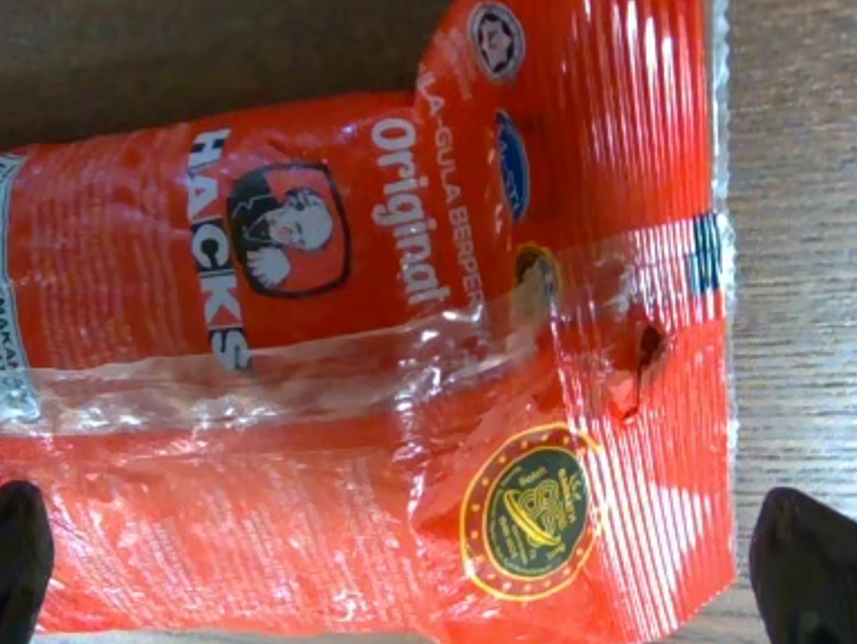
Relative to where the jaws point in the wrist view, the bag located at <321, 328> is 22 millimeters up.
The arm's lateral step to align the jaws with the bag located at <321, 328> is 10 millimeters to the left.
